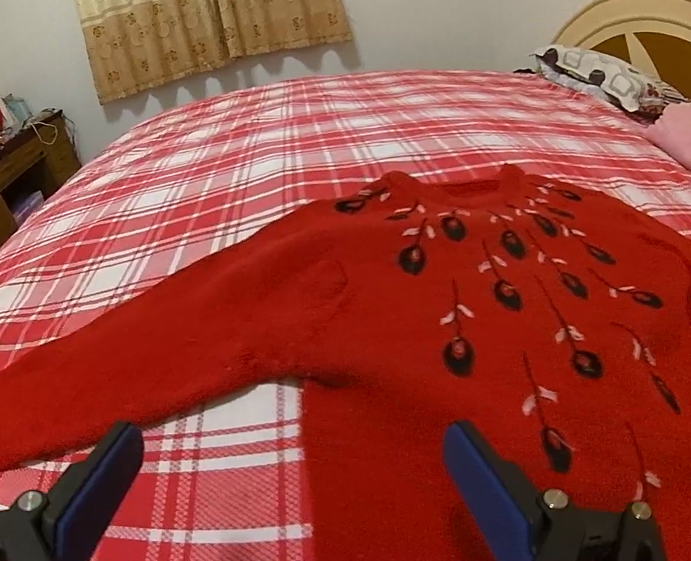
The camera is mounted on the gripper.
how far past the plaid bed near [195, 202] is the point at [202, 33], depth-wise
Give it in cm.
110.9 cm.
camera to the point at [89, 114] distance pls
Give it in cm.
169.2 cm.
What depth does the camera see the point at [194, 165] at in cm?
52.2 cm.
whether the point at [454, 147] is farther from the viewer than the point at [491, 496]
Yes.
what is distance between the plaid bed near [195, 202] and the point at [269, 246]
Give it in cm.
18.2 cm.
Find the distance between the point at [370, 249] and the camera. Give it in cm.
27.9 cm.
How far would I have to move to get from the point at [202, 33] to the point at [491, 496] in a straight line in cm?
217.4 cm.
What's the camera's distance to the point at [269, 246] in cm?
29.4 cm.
